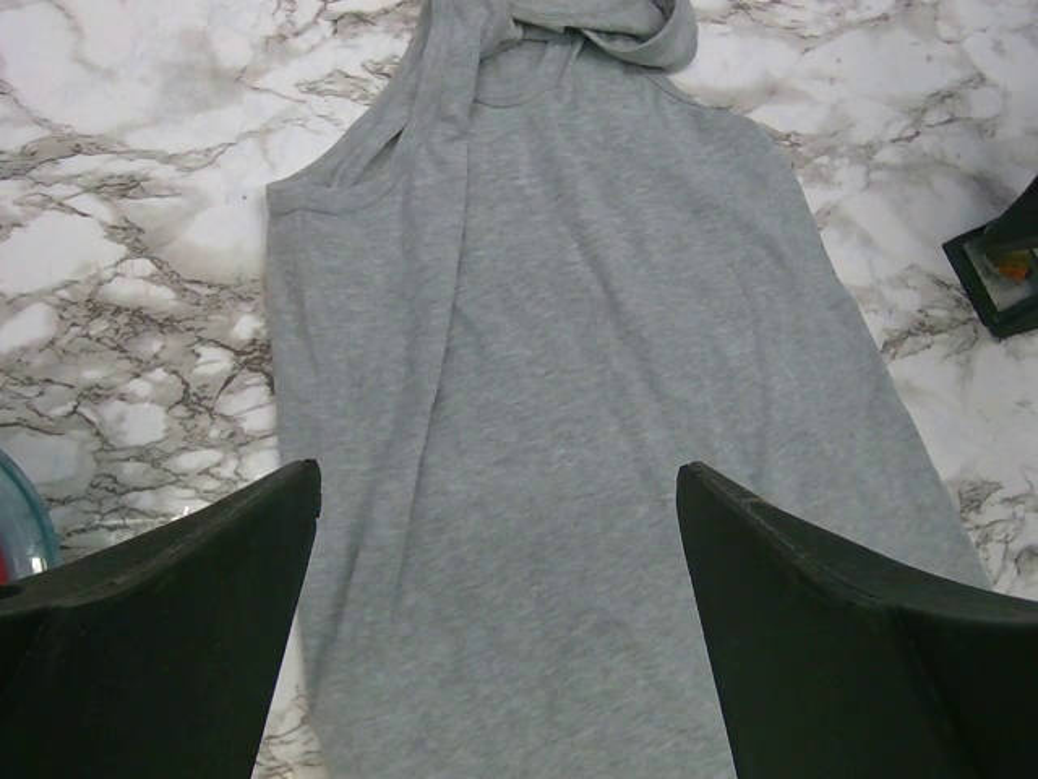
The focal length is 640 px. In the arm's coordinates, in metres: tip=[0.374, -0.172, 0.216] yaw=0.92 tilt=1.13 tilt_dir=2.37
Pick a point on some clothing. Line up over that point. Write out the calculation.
Clothing: pixel (557, 288)
Where the gripper would land: (418, 521)
Offset right in the image ~ 0.076 m
Offset up in the image ~ 0.137 m
Image right, in the arm's axes = (cos(yaw), sin(yaw)) = (cos(0.92), sin(0.92)) = (0.606, 0.796)
Image up, in the arm's axes = (-sin(yaw), cos(yaw)) = (-0.796, 0.606)
Move = offset right * image right + offset up * image up = 0.076 * (0.606, 0.796) + 0.137 * (-0.796, 0.606) = (-0.063, 0.144) m
Target = tip + move = (0.374, -0.172) + (-0.063, 0.144) = (0.311, -0.028) m
Distance to move = sqrt((-0.063)**2 + 0.144**2) = 0.157 m
Lined up already (within 0.02 m)? 0.157 >= 0.02, so no
